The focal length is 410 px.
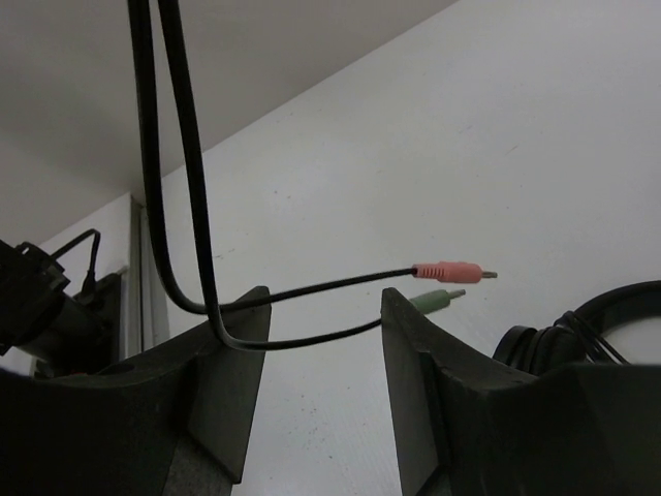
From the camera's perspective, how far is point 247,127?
642mm

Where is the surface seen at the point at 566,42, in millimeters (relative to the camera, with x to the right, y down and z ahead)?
(265, -236, 467)

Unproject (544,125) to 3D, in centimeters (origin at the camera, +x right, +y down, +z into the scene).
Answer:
(20.0, -11.6, 39.1)

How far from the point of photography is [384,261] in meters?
0.35

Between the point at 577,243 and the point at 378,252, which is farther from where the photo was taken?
the point at 378,252

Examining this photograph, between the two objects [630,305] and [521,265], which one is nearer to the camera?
[630,305]

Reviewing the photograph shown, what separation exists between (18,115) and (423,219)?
21.20 inches

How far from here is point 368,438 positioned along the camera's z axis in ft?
0.86

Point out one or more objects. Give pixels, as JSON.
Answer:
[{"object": "cable", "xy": [341, 284]}]

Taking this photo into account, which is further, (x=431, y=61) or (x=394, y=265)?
(x=431, y=61)

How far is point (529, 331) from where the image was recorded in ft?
0.68

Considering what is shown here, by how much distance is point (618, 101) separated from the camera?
0.38m

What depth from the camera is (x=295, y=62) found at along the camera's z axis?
2.029ft

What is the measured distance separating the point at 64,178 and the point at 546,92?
0.65 meters

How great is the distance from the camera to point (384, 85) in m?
0.56

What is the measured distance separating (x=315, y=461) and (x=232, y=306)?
0.630ft

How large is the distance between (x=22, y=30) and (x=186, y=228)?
29.6 cm

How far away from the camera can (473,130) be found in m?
0.43
